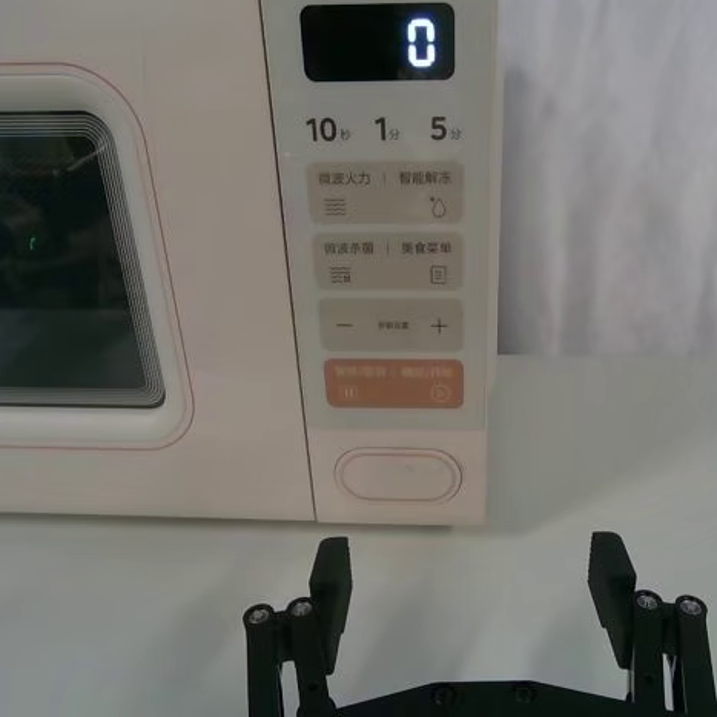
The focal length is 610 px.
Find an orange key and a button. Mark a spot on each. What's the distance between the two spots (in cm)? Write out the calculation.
Orange key: at (393, 389), depth ≈ 25.8 cm
Button: at (398, 475), depth ≈ 27.6 cm
Difference across the image ≈ 4.0 cm
Depth difference = 27.6 − 25.8 = 1.8 cm
Straight-line distance = √(difference across the image² + depth difference²) = √(4.0² + 1.8²) = 4.4 cm
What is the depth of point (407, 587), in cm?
26.9
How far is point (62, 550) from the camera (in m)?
0.287
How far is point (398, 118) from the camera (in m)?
0.216
